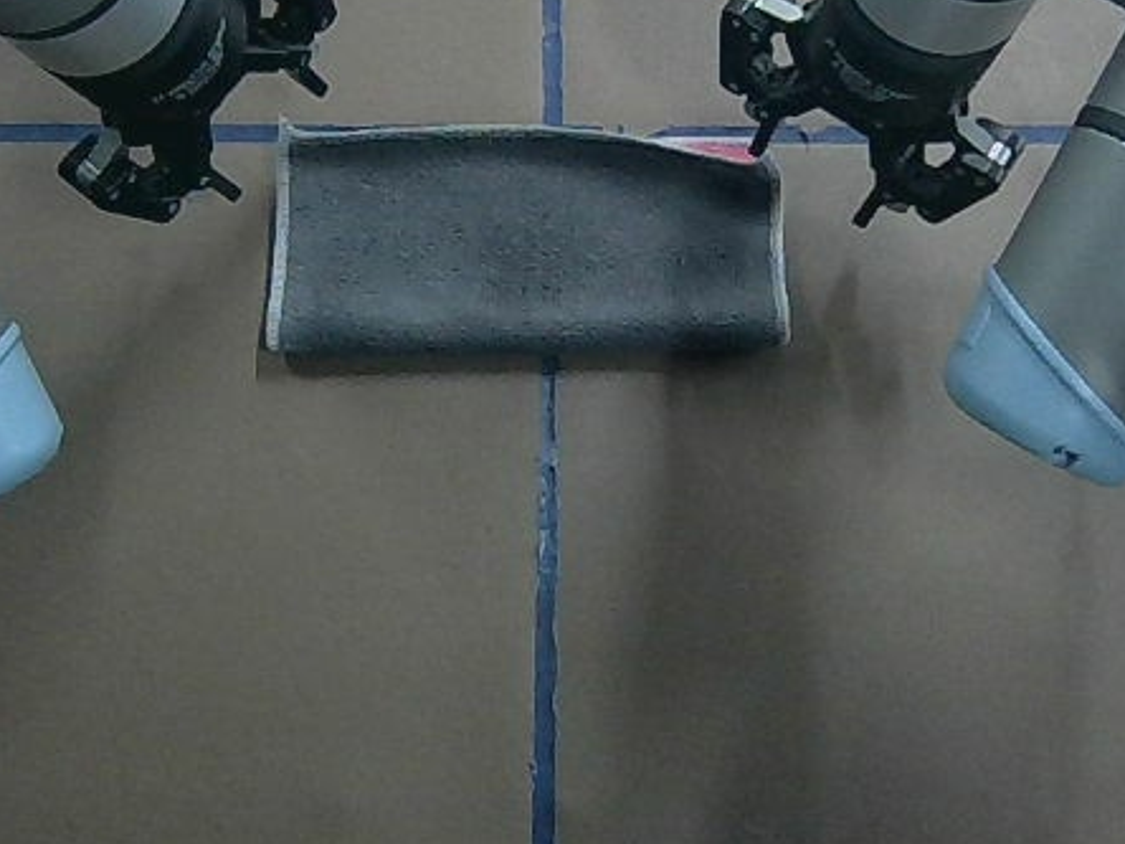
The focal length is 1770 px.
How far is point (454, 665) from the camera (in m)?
0.80
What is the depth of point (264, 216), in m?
0.88
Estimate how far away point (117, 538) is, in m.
0.82
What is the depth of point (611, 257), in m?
0.87
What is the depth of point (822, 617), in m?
0.81
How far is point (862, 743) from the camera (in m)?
0.79
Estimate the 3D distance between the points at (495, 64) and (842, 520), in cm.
29.2
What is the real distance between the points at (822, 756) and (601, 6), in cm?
39.7
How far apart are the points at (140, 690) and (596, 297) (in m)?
0.28
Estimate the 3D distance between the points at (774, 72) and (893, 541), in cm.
22.3
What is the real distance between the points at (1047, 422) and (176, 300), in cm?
45.5
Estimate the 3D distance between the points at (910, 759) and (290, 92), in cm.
44.4
